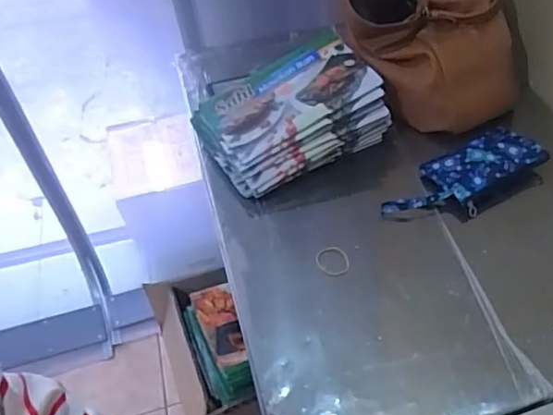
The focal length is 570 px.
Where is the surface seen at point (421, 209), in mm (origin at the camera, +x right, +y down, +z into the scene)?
(217, 2, 834)

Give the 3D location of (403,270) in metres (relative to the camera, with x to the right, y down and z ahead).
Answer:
(0.174, 0.085, 0.759)

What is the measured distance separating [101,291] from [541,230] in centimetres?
125.8

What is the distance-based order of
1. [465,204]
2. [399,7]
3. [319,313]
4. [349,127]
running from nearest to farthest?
[319,313], [465,204], [349,127], [399,7]

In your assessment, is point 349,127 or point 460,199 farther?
point 349,127

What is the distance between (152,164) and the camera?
206.9cm

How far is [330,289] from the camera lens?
0.75 metres

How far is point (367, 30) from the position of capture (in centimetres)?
98.0

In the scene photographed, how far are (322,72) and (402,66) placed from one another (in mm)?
133

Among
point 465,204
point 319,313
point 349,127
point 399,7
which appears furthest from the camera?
point 399,7

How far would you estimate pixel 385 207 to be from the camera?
840mm

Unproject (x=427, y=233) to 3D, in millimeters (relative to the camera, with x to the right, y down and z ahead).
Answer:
(221, 37, 809)

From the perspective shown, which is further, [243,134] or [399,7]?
[399,7]

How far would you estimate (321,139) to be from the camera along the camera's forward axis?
0.89 m

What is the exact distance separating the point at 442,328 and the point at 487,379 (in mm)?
89

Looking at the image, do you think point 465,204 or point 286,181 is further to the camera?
point 286,181

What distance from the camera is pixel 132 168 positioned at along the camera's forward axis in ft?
6.91

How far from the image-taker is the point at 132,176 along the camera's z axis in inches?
82.70

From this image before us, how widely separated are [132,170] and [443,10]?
4.613 ft

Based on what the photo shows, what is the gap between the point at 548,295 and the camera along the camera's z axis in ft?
2.29

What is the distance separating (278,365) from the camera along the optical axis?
0.68m

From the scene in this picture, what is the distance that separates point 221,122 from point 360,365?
0.47 meters

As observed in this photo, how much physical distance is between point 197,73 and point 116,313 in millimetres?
786
